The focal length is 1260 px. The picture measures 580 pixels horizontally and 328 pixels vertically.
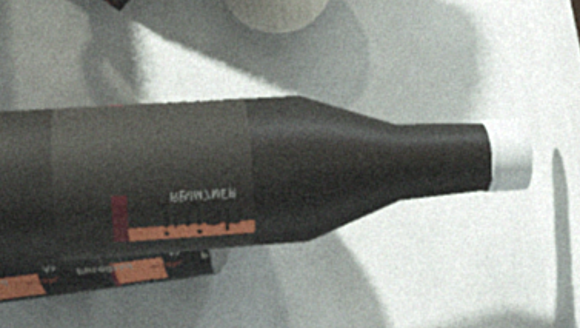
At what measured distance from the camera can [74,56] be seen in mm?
639

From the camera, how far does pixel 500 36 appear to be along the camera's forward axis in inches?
24.85

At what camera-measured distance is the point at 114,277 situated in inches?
21.99

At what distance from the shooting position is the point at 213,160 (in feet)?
1.582

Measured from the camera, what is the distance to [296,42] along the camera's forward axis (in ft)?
2.084

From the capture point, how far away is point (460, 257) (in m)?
0.602
